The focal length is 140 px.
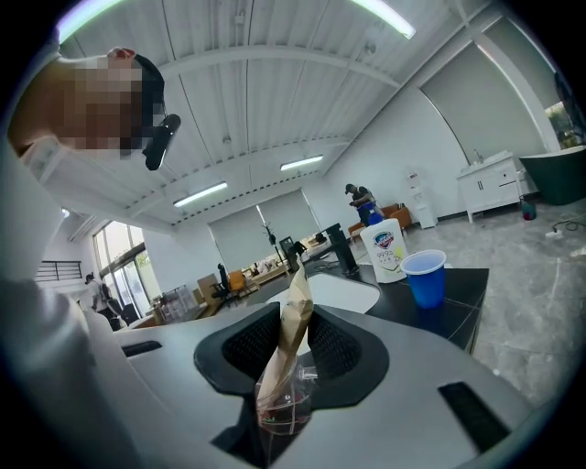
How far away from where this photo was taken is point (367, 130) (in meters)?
1.870

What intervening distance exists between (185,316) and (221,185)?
2273 mm

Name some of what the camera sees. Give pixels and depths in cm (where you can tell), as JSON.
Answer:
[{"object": "soap bottle", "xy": [384, 250], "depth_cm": 18.6}, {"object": "wrapped toothbrush", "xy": [291, 321]}, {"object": "clear cup", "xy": [287, 408]}]

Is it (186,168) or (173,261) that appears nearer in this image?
(186,168)

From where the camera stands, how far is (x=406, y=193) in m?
1.766

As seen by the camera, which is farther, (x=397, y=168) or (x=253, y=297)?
(x=397, y=168)

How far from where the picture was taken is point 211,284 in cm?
251.2

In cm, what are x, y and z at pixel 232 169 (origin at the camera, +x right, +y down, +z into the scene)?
(-84.6, -92.2, 171.0)

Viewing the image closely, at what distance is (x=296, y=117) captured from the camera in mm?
1401

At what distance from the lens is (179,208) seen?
6.735ft

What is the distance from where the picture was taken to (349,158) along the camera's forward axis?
2.510m

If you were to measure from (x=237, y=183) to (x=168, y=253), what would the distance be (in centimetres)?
213.4

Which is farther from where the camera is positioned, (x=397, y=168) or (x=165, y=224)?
(x=165, y=224)

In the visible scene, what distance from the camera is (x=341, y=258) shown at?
32.0 centimetres

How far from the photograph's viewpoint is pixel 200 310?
6.588ft

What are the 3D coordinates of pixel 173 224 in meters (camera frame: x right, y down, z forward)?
(-2.585, -0.234, 2.430)

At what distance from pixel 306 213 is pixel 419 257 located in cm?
332.5

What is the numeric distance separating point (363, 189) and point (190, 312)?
141.70 inches
